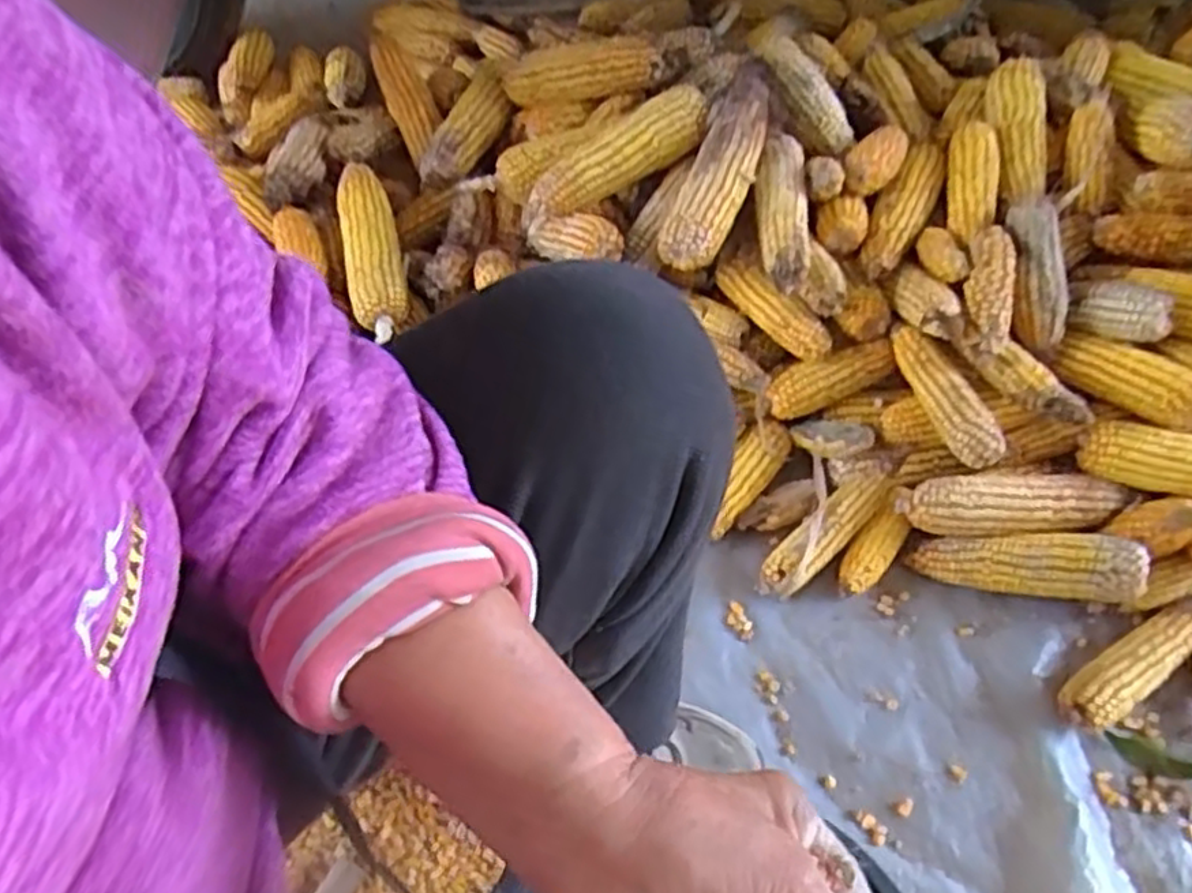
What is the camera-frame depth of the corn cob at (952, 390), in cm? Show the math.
Opposite edges: (892, 328), (995, 464)
Physical size across the view: about 13.1 cm
Apparent size = sqrt((995 - 892)^2 + (464 - 328)^2) = 171 px
Focal length: about 870 px
Depth = focal length * physical size / apparent size = 870 * 13.1 / 171 = 66.6 cm
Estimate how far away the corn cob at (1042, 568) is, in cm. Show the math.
Opposite edges: (913, 549), (1150, 573)
Physical size across the view: about 17.9 cm
Apparent size = sqrt((1150 - 913)^2 + (573 - 549)^2) = 238 px
Depth = focal length * physical size / apparent size = 870 * 17.9 / 238 = 65.4 cm
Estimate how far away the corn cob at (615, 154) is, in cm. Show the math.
Opposite edges: (524, 214), (707, 102)
Physical size across the view: about 16.9 cm
Apparent size = sqrt((707 - 524)^2 + (214 - 102)^2) = 215 px
Depth = focal length * physical size / apparent size = 870 * 16.9 / 215 = 68.4 cm
